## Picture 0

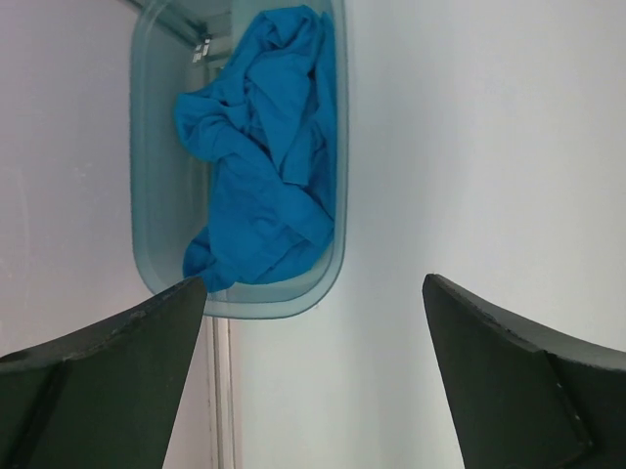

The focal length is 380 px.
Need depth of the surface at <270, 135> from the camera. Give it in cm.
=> ~40.4 centimetres
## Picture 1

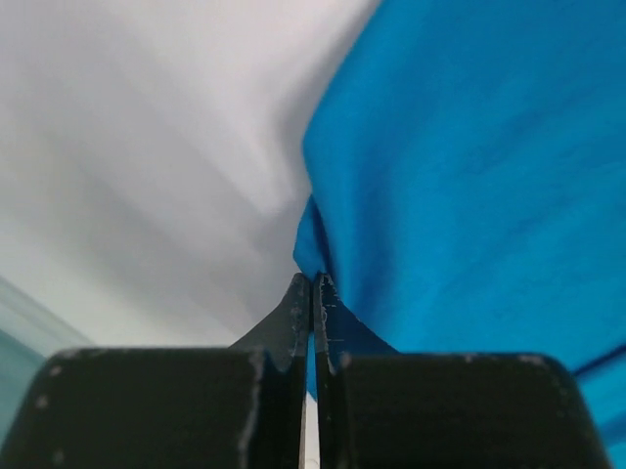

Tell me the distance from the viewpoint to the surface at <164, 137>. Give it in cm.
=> ~14.4 centimetres
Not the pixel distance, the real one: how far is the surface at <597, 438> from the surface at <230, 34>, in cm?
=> ~13.7 centimetres
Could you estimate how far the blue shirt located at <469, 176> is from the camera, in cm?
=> ~14.4 centimetres
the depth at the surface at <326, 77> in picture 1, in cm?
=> ~13.1 centimetres
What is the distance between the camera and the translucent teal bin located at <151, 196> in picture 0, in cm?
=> ~43.5 centimetres
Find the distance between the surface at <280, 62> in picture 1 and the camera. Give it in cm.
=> ~12.9 centimetres
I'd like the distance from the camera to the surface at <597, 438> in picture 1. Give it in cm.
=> ~3.1 centimetres
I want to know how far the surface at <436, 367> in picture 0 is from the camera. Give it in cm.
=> ~39.7 centimetres
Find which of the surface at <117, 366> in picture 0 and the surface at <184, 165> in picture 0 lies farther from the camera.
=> the surface at <184, 165> in picture 0
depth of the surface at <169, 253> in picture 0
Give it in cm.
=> ~45.2 centimetres
